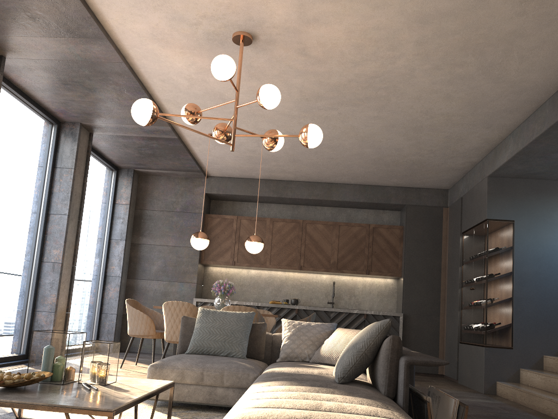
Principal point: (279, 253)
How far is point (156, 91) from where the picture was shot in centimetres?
520

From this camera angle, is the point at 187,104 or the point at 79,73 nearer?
the point at 187,104

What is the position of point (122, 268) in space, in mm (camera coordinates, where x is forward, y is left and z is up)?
(7829, 2540, -244)

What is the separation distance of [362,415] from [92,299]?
635 centimetres

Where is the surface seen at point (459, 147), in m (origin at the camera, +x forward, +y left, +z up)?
(6.15, -2.30, 1.35)

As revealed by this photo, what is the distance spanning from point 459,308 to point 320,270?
2.26 meters

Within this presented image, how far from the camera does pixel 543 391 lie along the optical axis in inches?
205

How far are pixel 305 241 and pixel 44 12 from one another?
17.1 feet

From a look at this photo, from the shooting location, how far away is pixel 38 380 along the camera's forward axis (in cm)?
224

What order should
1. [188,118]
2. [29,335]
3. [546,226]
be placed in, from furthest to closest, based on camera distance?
[546,226]
[29,335]
[188,118]

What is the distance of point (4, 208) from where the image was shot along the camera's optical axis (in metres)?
5.20

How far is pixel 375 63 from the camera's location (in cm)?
432

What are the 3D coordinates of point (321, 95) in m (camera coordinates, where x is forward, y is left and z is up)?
(5.00, -0.44, 1.65)

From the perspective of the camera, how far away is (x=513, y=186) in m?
6.23

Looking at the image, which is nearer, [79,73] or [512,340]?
[79,73]

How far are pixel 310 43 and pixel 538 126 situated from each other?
2556mm

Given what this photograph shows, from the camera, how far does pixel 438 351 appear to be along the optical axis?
301 inches

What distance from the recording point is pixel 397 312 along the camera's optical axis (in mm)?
8142

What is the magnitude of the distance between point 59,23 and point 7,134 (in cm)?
175

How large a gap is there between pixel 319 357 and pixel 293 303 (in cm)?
411

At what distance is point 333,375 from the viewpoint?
3315mm

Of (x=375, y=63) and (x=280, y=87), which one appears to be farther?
(x=280, y=87)

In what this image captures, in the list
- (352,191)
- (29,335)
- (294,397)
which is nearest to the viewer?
(294,397)
